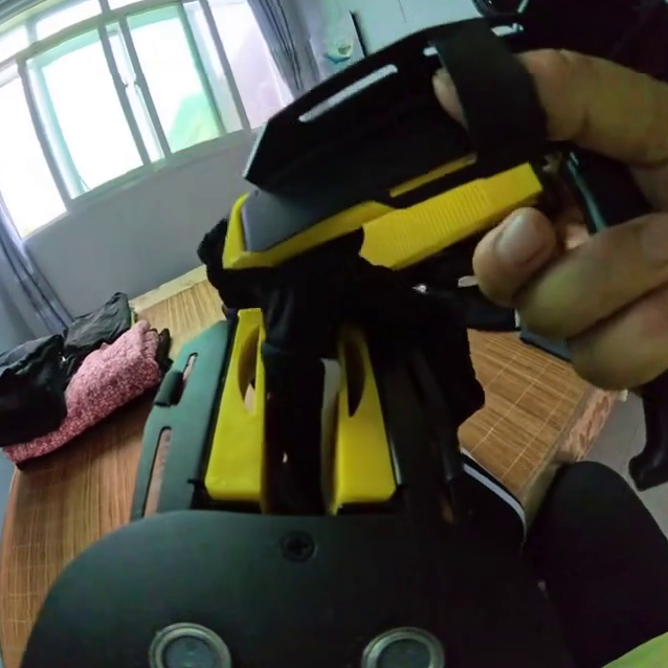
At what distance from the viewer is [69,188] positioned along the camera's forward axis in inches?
58.98

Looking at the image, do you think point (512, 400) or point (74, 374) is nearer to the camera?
point (512, 400)

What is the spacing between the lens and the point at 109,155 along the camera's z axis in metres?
1.590

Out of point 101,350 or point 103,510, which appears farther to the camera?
point 101,350

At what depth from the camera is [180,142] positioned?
73.72 inches

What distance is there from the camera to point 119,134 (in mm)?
1565

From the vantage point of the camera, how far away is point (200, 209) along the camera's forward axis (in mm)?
2095

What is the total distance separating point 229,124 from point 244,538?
2.834m

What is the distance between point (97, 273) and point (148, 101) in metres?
1.465

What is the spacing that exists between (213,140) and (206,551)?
2.660 metres

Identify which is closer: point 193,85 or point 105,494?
point 105,494

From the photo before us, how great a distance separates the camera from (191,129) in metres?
1.871

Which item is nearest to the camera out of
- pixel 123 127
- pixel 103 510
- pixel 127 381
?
pixel 103 510

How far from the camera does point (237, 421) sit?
7.4 cm

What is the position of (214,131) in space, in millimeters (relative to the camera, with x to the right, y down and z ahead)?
(-973, -1712, 1988)

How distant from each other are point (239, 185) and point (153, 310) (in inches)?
56.93

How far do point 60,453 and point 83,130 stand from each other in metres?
2.353

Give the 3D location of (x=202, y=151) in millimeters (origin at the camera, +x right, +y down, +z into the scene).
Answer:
(-1026, -1470, 1931)

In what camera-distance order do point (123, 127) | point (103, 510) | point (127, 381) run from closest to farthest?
1. point (103, 510)
2. point (127, 381)
3. point (123, 127)

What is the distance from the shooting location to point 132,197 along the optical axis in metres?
1.749

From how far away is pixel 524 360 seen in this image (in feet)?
1.998

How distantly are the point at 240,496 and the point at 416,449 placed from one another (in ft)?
0.147

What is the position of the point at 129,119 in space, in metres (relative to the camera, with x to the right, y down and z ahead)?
(-1.552, -1.670, 1.546)
